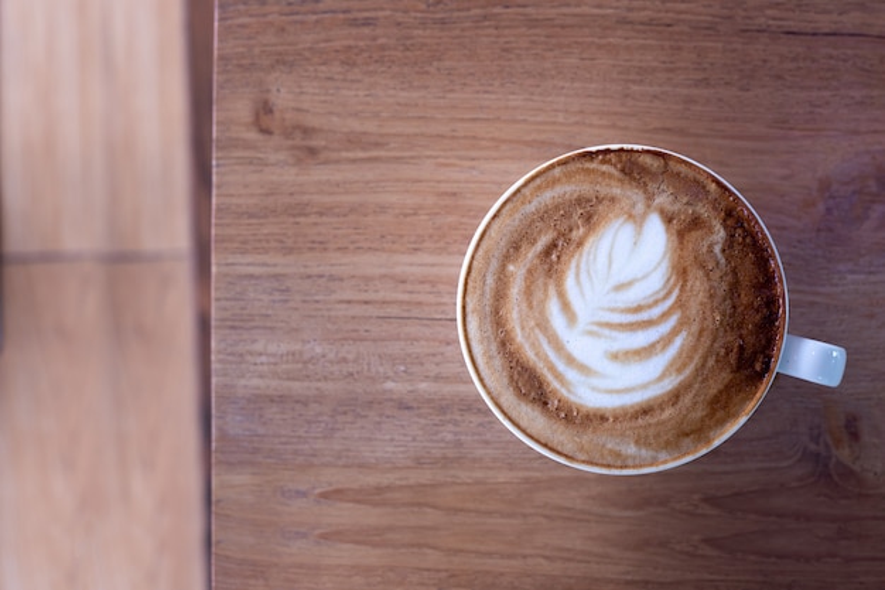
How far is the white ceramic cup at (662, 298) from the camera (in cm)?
39.4
